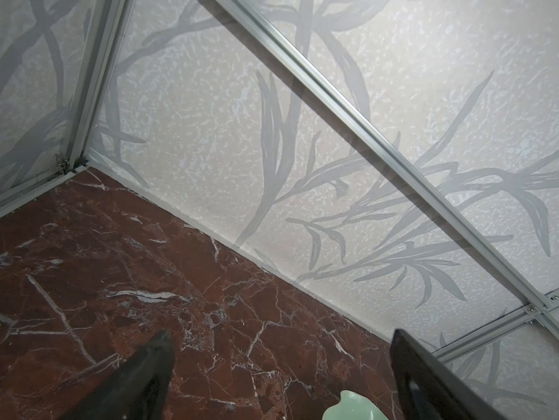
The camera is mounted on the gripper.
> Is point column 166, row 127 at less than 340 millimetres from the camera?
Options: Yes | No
No
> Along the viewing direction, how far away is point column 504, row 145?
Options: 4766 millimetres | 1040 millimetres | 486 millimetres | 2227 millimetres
486 millimetres
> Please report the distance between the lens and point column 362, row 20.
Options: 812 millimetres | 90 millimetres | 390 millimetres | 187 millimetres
390 millimetres
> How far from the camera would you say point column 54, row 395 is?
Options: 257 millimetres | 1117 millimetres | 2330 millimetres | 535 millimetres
257 millimetres
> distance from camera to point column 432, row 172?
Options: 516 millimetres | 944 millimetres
516 millimetres
